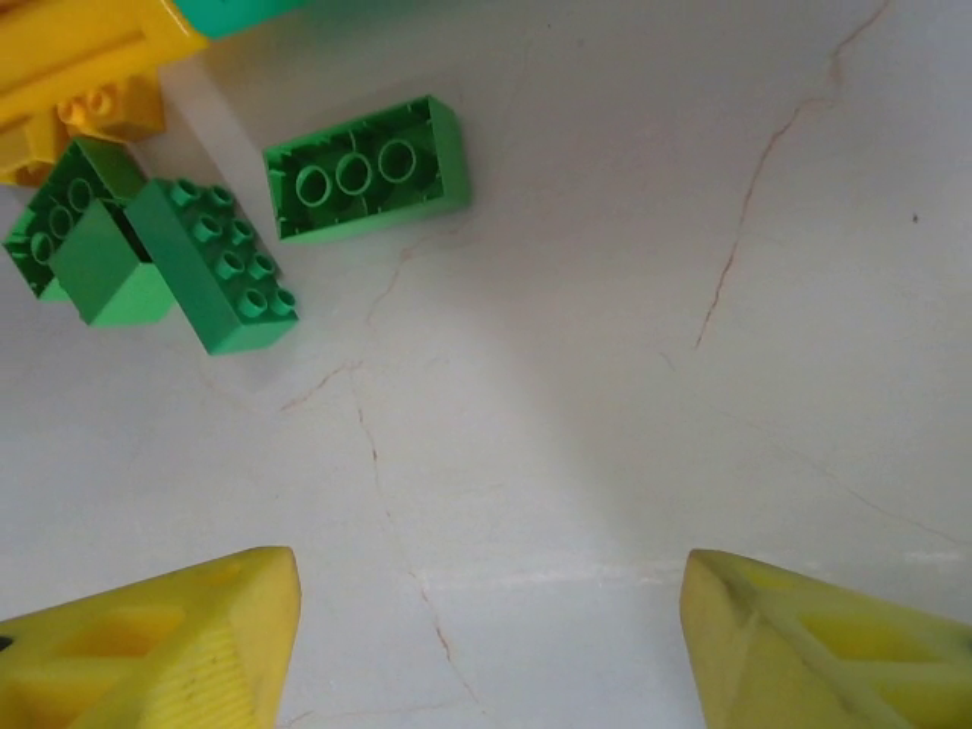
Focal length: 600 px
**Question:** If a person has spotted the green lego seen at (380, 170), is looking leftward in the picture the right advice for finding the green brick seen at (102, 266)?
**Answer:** yes

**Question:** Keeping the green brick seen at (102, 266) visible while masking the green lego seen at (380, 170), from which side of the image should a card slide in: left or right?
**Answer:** right

